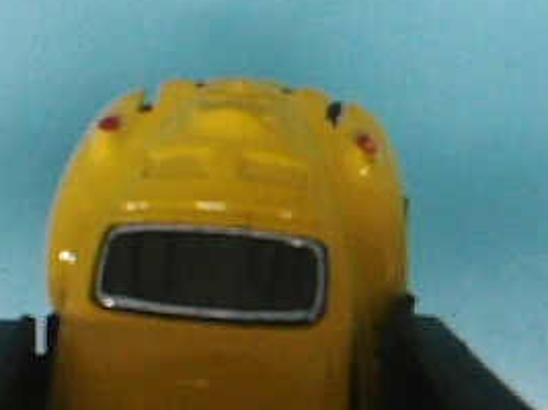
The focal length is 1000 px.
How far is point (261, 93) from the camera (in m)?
0.13
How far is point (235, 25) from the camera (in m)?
0.23
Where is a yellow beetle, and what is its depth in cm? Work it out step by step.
Position in the image: (230, 224)
Edges: (54, 382), (371, 392)
Size in pixels = sqrt((371 - 54)**2 + (392 - 382)**2) = 317 px
True size ~ 3.7 cm
Depth = focal length * true size / size in pixels = 1000 * 3.7 / 317 = 11.7 cm
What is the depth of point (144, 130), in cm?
12.4
